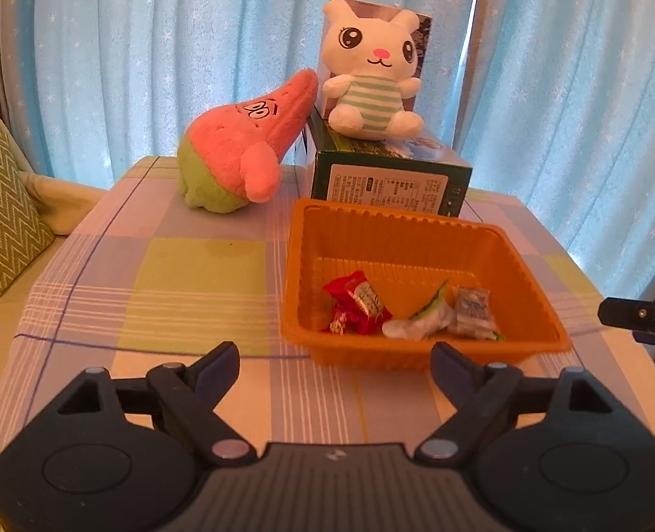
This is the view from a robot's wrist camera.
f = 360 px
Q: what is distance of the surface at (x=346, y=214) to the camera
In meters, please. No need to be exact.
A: 0.41 meters
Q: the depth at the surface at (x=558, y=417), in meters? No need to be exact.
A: 0.06 meters
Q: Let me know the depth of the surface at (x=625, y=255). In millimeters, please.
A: 730 millimeters
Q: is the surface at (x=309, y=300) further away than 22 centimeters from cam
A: yes
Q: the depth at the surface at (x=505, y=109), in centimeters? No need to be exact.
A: 65 centimeters
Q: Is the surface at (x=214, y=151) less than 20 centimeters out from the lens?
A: no
